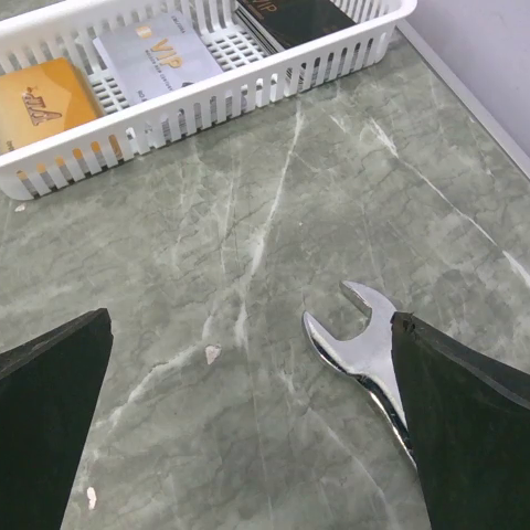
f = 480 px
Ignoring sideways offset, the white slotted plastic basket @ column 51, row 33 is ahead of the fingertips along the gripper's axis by 20.3 cm.
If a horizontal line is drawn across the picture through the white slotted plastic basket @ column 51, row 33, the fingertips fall below it.
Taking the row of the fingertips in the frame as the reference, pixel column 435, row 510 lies below it.
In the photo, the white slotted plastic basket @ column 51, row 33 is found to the left of the gripper.
